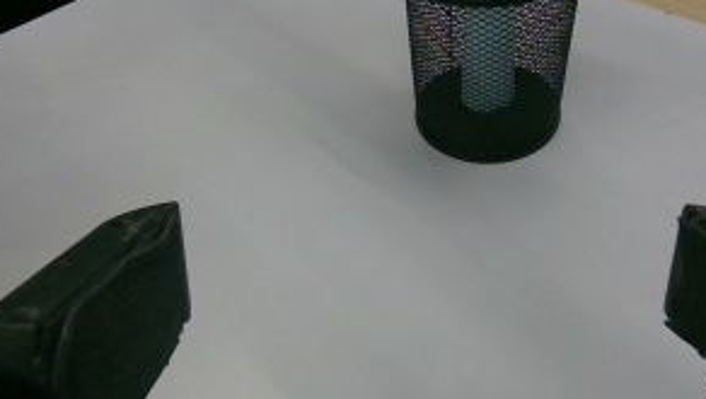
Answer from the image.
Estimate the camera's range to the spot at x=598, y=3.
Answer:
It's 14.2 inches away.
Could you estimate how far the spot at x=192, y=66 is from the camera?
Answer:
I'd say 15.2 inches.
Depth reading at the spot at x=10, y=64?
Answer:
16.8 inches, roughly.
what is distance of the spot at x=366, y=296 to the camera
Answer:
About 9.4 inches from the camera.
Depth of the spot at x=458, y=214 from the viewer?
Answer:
It's about 10.2 inches away.
